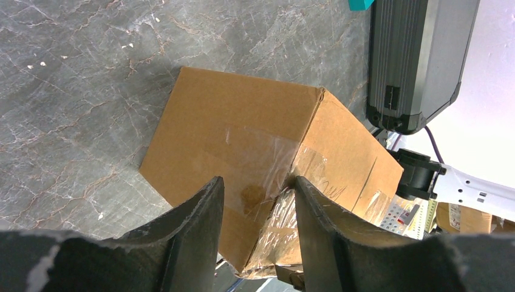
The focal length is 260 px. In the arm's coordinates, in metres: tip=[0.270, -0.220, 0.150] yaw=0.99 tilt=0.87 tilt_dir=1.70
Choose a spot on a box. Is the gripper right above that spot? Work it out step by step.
Box: pixel (256, 131)
Spot straight below the gripper: (252, 176)
Offset right in the picture ≈ 0.013 m
Offset up in the picture ≈ 0.022 m
Picture right, in the arm's axes = (cos(yaw), sin(yaw)) = (cos(0.99), sin(0.99)) = (0.549, 0.836)
Picture up, in the arm's axes = (-sin(yaw), cos(yaw)) = (-0.836, 0.549)
Move = offset right × picture right + offset up × picture up = 0.013 × (0.549, 0.836) + 0.022 × (-0.836, 0.549) = (-0.011, 0.023) m
New position = tip + move = (0.270, -0.220) + (-0.011, 0.023) = (0.259, -0.197) m
Distance to move = √((-0.011)² + 0.023²) = 0.025 m
Lined up (within 0.02 m)? 0.025 ≥ 0.02, so no
